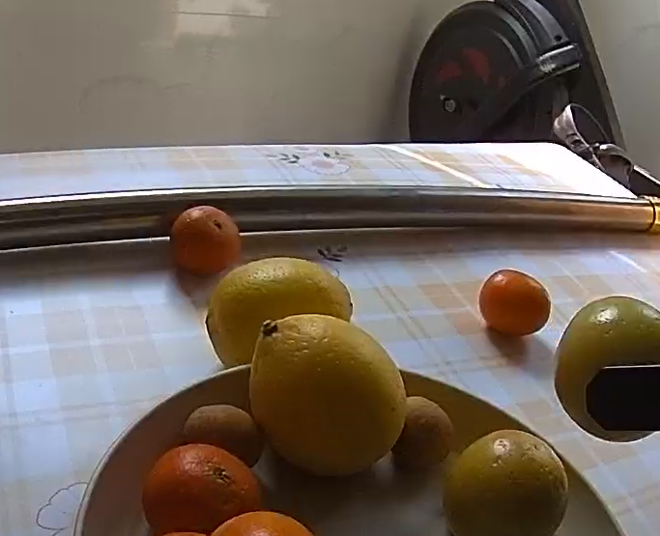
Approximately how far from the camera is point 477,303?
1.395ft

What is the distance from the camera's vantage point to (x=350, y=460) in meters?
0.254

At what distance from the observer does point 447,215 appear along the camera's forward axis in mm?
486

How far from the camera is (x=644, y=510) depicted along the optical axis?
30.0 centimetres

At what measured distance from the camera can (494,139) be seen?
4.574 ft

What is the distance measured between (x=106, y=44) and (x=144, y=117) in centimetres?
19.0

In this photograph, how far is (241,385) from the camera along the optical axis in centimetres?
27.8

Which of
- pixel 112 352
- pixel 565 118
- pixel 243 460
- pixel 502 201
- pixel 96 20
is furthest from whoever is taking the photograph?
pixel 96 20

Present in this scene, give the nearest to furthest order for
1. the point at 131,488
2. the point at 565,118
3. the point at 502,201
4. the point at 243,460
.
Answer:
the point at 131,488
the point at 243,460
the point at 502,201
the point at 565,118

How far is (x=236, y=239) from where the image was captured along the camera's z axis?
0.388 m

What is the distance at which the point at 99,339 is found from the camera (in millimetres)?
325

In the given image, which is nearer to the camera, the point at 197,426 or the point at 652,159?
the point at 197,426

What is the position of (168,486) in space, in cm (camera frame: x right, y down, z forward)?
(-5.1, 6.9, 21.9)

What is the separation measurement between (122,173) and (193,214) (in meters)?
0.132

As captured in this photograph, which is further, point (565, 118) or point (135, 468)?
point (565, 118)

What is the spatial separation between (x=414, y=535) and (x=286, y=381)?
76 millimetres

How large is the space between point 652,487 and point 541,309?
0.379 feet

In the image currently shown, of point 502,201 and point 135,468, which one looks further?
point 502,201

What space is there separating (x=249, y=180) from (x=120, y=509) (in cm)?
32.3

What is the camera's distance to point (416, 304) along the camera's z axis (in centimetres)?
40.9

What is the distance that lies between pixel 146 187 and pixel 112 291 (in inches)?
5.13

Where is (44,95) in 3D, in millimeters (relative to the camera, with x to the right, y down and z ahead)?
(-570, -372, 1379)

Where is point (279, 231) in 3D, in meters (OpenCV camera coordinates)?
(-0.030, -0.022, 0.438)
